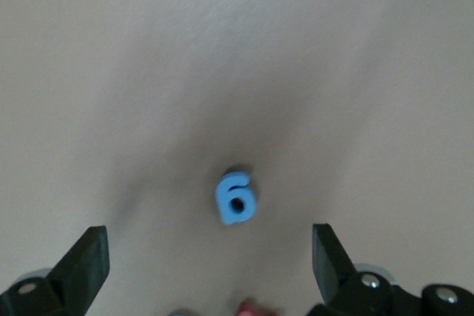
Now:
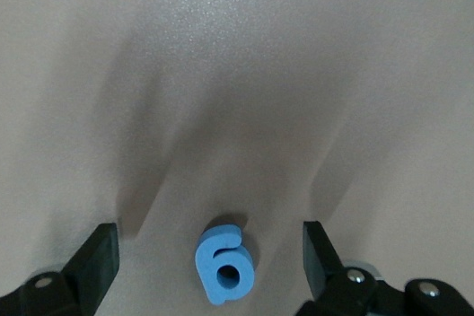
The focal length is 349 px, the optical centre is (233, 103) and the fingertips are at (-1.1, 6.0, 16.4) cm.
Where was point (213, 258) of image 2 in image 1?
[228, 192]
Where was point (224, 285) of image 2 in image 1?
[234, 212]
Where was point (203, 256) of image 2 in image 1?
[221, 190]
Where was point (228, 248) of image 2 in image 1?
[239, 186]
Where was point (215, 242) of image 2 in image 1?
[230, 181]
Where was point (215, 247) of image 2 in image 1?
[230, 184]
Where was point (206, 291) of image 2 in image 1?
[220, 214]
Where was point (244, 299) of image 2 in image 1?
[247, 222]
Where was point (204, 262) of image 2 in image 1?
[221, 194]
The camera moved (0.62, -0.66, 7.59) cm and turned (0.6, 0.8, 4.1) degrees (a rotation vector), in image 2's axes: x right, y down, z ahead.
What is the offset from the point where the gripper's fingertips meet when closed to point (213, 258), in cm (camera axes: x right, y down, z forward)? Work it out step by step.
Same point in image 1: (228, 192)
Lens distortion: small
Without the rotation = (228, 192) rotated by (-0.6, -0.8, -4.1) degrees = (230, 196)
Shift in y = 196 - 258 = -62 px
Pixels from centre = 196 - 103 = 93 px
Depth = (focal length * move down - pixels from centre * move ahead) / shift = (349 * (-0.66) - 93 * 7.59) / (-62) = (-230.34 - 705.87) / (-62) = -936.21 / (-62) = 15.1 cm
Right of the camera = (x - centre x) * depth / focal length = (213 - 233) * 15.1 / 349 = -0.9 cm
Down from the camera = (y - centre y) * depth / focal length = (258 - 103) * 15.1 / 349 = 6.7 cm
From the fingertips = (right, down, depth) - fingertips = (-0.9, 6.7, 15.1) - (-1.1, 6.0, 16.4) = (0.2, 0.7, -1.3) cm
Would the fingertips close on that exact spot? yes
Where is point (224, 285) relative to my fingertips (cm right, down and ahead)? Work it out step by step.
Same point in image 1: (234, 212)
Lens distortion: small
Without the rotation = (234, 212) rotated by (-0.6, -0.8, -4.1) degrees = (237, 216)
Shift in y = 216 - 285 = -69 px
Pixels from centre = 216 - 103 = 113 px
Depth = (focal length * move down - pixels from centre * move ahead) / shift = (349 * (-0.66) - 113 * 7.59) / (-69) = (-230.34 - 857.67) / (-69) = -1088.01 / (-69) = 15.8 cm
Right of the camera = (x - centre x) * depth / focal length = (224 - 233) * 15.8 / 349 = -0.4 cm
Down from the camera = (y - centre y) * depth / focal length = (285 - 103) * 15.8 / 349 = 8.2 cm
From the fingertips = (right, down, depth) - fingertips = (-0.4, 8.2, 15.8) - (-1.1, 6.0, 16.4) = (0.7, 2.2, -0.6) cm
Would the fingertips close on that exact spot? no
